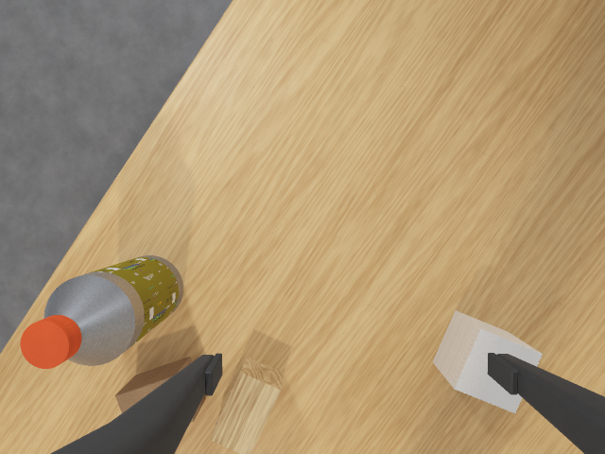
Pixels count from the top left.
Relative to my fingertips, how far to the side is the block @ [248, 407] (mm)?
left 69 millimetres
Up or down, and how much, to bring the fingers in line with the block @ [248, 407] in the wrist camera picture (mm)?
down 133 millimetres
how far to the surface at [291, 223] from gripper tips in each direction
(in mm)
left 28 millimetres, up 39 millimetres, forward 254 millimetres
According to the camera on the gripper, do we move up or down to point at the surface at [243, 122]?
up
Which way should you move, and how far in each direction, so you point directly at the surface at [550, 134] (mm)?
right 228 millimetres, up 127 millimetres
